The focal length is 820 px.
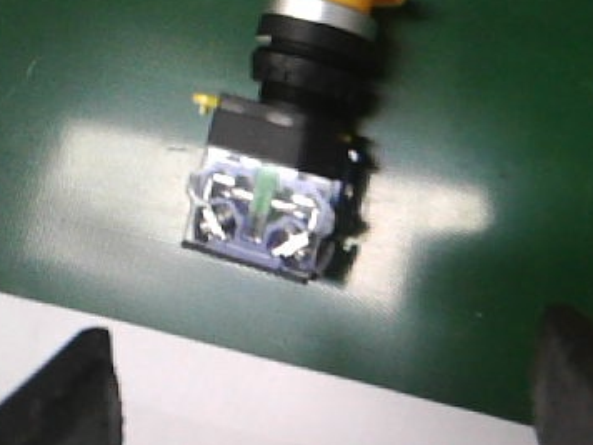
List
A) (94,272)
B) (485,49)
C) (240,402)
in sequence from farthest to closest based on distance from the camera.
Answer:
(240,402), (94,272), (485,49)

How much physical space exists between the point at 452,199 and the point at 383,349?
43 millimetres

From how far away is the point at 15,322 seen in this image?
31.8 cm

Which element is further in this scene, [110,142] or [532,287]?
[110,142]

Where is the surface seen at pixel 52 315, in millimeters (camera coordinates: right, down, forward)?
(-91, 35, 316)

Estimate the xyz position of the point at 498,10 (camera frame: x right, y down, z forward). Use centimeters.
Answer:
(5.4, -5.6, 21.4)

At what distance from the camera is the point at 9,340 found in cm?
31.8

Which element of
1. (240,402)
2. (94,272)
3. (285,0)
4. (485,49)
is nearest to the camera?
(285,0)

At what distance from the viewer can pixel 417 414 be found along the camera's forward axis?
0.934 ft

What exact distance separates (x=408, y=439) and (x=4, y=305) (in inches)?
6.25

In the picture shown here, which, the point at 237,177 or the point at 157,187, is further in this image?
the point at 157,187

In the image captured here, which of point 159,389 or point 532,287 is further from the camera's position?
point 159,389

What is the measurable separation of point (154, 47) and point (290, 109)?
59mm

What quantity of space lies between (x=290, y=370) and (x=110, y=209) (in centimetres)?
9.6

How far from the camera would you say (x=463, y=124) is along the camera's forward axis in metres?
0.215

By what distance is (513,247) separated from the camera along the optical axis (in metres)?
0.211

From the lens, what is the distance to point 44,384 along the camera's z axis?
97 millimetres

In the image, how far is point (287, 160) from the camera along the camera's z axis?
0.646 feet

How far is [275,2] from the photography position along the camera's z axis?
0.197 meters

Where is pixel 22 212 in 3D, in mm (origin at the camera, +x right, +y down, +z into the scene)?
(-79, -3, 242)

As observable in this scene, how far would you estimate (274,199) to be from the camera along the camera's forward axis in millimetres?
198

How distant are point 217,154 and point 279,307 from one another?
0.158ft
